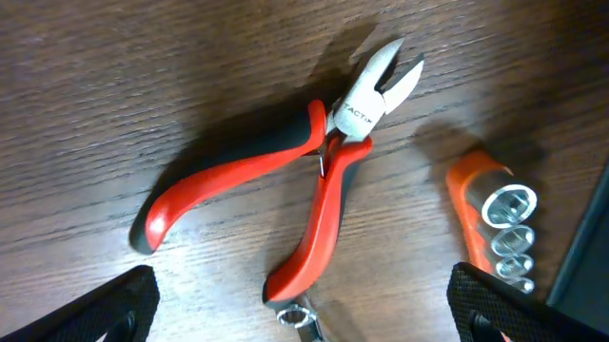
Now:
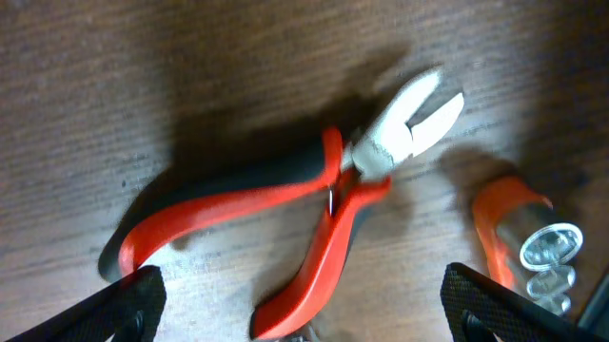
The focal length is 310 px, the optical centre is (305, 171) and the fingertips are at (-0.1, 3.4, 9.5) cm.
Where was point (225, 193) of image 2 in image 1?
[231, 162]
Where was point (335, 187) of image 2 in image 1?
[325, 155]
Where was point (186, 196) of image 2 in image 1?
[198, 168]
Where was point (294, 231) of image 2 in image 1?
[291, 201]
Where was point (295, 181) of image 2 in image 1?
[288, 147]
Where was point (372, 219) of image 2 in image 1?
[359, 189]
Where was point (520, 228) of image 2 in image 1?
[484, 191]
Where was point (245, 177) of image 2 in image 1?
[248, 145]
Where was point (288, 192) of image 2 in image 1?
[283, 157]
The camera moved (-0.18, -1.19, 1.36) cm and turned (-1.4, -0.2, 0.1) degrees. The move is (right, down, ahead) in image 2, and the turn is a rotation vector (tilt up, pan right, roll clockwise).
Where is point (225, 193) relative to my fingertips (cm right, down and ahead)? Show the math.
Same point in image 1: (231, 162)
Lens distortion: small
Corrected for the turn = (231, 162) rotated by (1.4, 0.2, -0.1) degrees = (232, 155)
Disparity in y = 155 - 193 = -38 px
Pixels from centre = 155 - 171 = -16 px
Depth = (focal length * move down - pixels from centre * move ahead) / disparity = (310 * (-1.19) - (-16) * 1.36) / (-38) = (-368.9 - (-21.76)) / (-38) = -347.14 / (-38) = 9.1 cm
Right of the camera = (x - centre x) * depth / focal length = (225 - 305) * 9.1 / 310 = -2.3 cm
Down from the camera = (y - centre y) * depth / focal length = (193 - 171) * 9.1 / 310 = 0.6 cm
From the fingertips = (right, down, depth) - fingertips = (-2.3, 0.6, 9.1) - (-0.1, 3.4, 9.5) = (-2.2, -2.8, -0.4) cm
Between the fingers? no
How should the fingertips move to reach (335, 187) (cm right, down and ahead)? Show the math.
Same point in image 1: (325, 155)
Lens distortion: small
Corrected for the turn = (325, 155) rotated by (1.4, 0.2, -0.1) degrees = (326, 147)
Disparity in y = 147 - 187 = -40 px
Pixels from centre = 147 - 171 = -24 px
Depth = (focal length * move down - pixels from centre * move ahead) / disparity = (310 * (-1.19) - (-24) * 1.36) / (-40) = (-368.9 - (-32.64)) / (-40) = -336.26 / (-40) = 8.4 cm
Right of the camera = (x - centre x) * depth / focal length = (335 - 305) * 8.4 / 310 = 0.8 cm
Down from the camera = (y - centre y) * depth / focal length = (187 - 171) * 8.4 / 310 = 0.4 cm
From the fingertips = (right, down, depth) - fingertips = (0.8, 0.4, 8.4) - (-0.1, 3.4, 9.5) = (0.9, -3.0, -1.1) cm
Between the fingers? no
